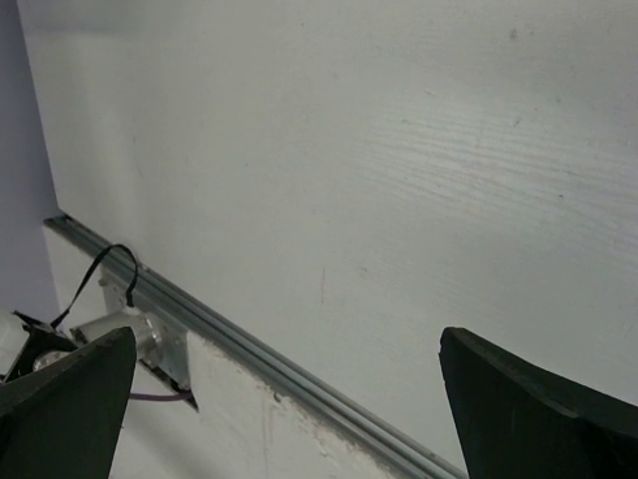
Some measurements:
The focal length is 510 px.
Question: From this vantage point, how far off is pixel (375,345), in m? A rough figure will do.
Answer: 0.36

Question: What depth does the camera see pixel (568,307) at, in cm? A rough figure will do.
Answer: 26

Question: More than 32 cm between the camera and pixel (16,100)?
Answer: Yep.

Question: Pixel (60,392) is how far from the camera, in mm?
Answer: 97

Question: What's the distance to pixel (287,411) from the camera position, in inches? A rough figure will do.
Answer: 18

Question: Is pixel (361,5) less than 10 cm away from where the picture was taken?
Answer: Nope.

